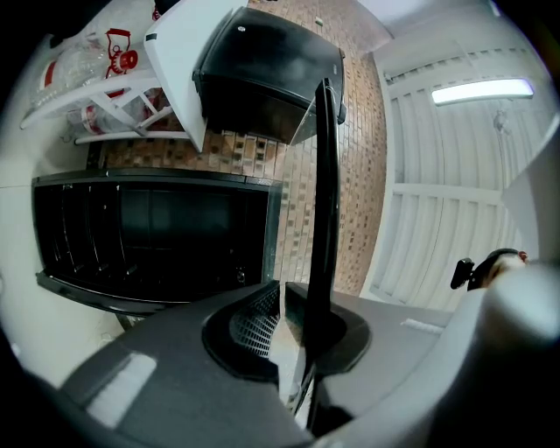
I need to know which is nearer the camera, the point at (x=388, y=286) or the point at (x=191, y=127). the point at (x=191, y=127)
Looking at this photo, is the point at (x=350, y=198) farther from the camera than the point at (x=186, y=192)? yes
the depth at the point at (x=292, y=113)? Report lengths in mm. ~357 mm
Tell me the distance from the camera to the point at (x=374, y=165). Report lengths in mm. ~1071 mm
